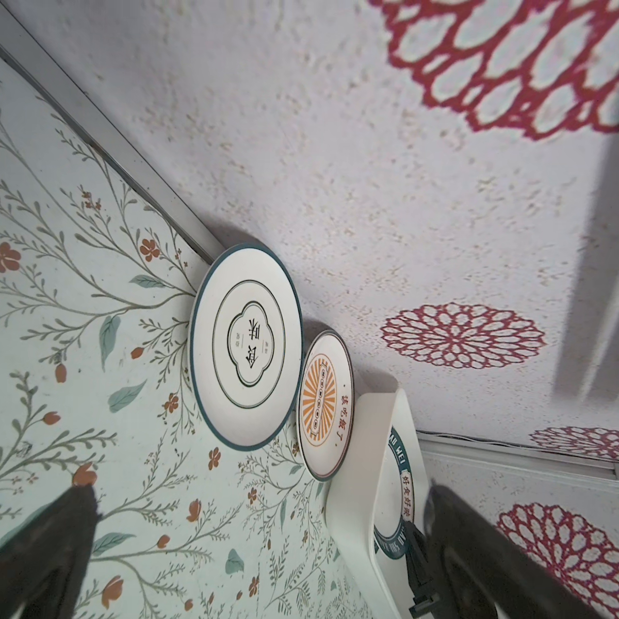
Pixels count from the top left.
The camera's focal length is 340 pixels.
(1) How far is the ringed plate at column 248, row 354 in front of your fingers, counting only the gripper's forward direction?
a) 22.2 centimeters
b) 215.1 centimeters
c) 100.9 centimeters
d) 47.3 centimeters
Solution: a
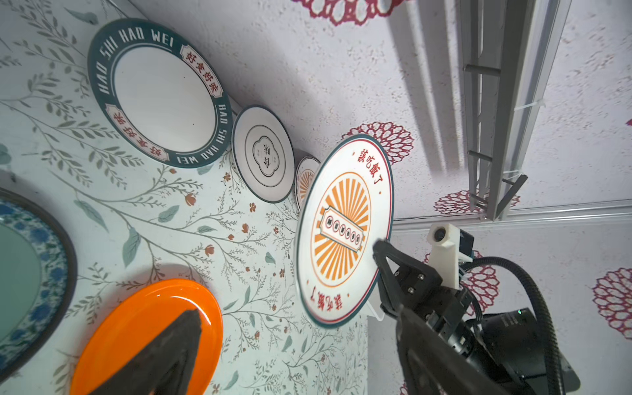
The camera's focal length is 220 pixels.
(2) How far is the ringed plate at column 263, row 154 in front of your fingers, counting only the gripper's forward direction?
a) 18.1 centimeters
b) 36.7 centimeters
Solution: b
